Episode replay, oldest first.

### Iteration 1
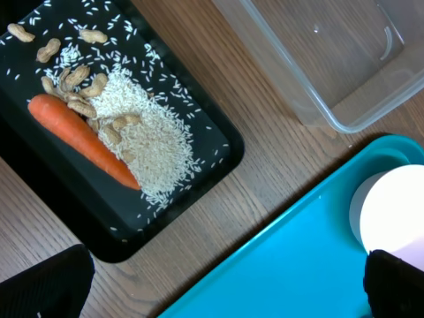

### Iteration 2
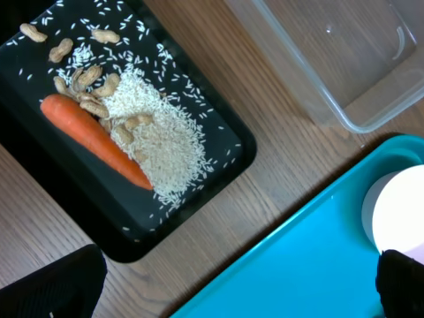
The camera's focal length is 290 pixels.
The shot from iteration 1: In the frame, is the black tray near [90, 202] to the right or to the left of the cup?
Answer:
Left
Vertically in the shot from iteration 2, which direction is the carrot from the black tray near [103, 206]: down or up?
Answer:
Up
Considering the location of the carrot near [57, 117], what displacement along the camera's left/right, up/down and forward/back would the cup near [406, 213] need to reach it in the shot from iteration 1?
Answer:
376 mm left, 104 mm up, 53 mm back
